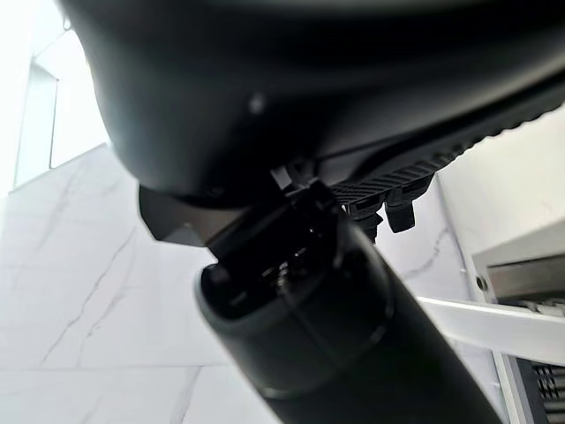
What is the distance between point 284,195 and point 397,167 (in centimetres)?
3.6

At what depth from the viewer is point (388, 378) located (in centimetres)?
5.7

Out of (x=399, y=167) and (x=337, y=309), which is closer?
(x=337, y=309)

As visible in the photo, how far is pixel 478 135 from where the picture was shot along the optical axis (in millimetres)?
77

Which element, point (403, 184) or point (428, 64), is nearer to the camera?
point (428, 64)

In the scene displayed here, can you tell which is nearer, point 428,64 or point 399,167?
point 428,64

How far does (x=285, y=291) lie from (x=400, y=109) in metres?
0.05

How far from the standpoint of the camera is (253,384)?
0.07 m

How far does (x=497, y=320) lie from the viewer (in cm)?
20.8

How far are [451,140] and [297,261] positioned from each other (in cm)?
5.4

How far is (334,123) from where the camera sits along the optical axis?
0.198ft

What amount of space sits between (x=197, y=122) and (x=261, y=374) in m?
0.06

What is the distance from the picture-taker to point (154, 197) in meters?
0.07

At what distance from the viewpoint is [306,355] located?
0.195 feet

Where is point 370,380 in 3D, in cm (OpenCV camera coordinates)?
(1.9, 3.4, 5.7)

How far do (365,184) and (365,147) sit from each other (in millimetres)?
25

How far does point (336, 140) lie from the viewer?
0.06 meters

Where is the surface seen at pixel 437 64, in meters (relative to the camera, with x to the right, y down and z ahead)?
(0.030, -0.030, 0.052)

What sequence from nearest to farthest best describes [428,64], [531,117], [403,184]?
[428,64] → [531,117] → [403,184]

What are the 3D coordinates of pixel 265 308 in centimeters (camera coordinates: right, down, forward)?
(-0.4, 2.1, 6.3)

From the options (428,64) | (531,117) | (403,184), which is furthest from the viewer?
(403,184)

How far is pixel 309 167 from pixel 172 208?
38 mm

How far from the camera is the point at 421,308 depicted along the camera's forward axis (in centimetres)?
6.3
